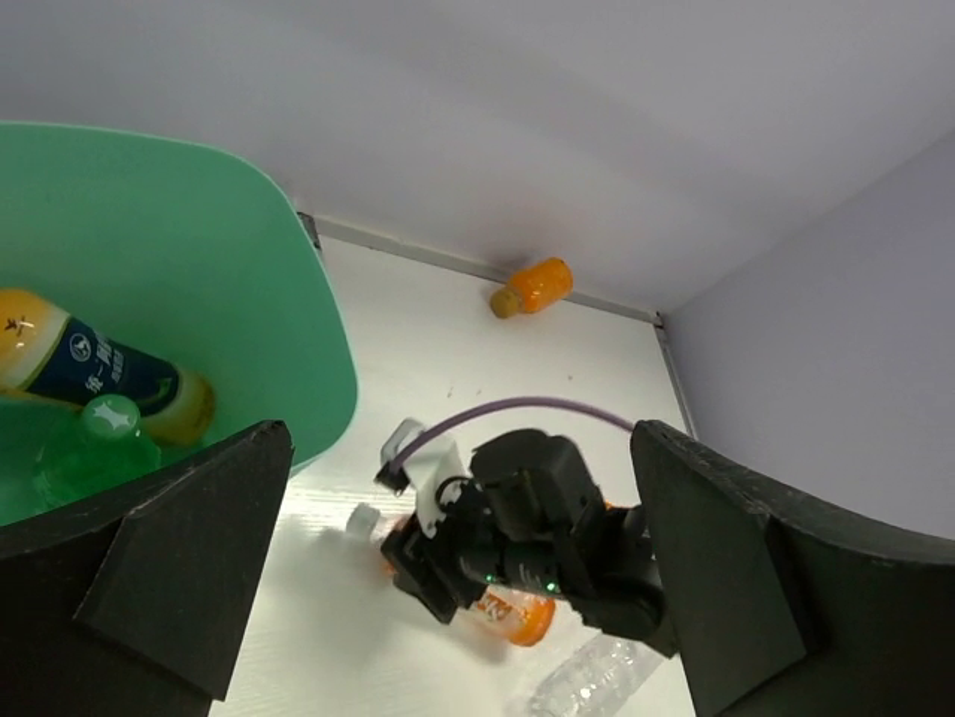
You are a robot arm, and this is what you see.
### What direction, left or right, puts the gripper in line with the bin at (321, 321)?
Left

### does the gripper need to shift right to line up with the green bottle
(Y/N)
N

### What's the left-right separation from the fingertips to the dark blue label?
Left 24.3 centimetres

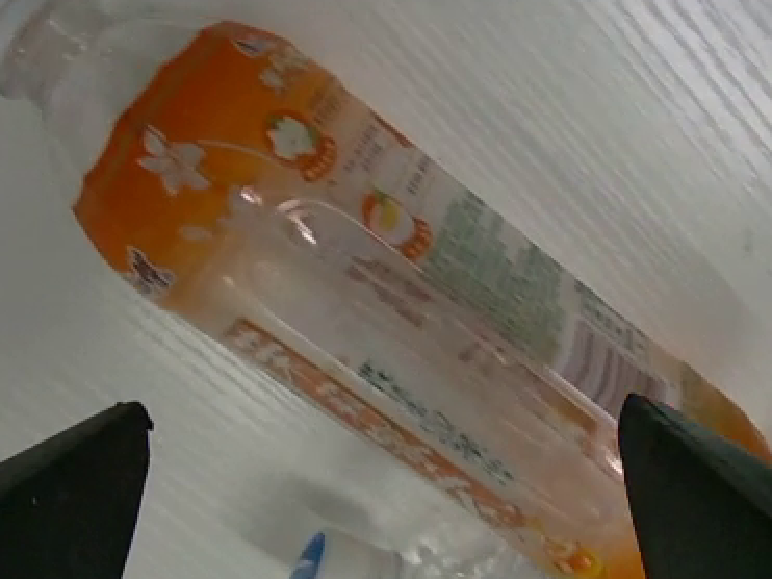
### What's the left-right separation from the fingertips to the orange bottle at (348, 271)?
Left 0.8 centimetres

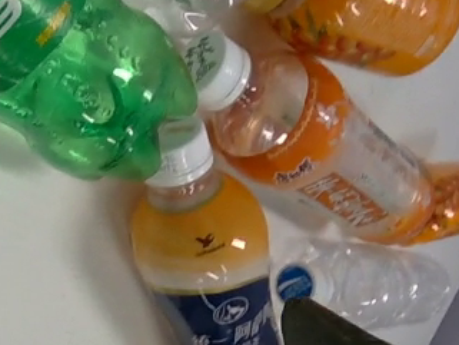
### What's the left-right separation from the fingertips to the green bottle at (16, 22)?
Left 2.7 centimetres

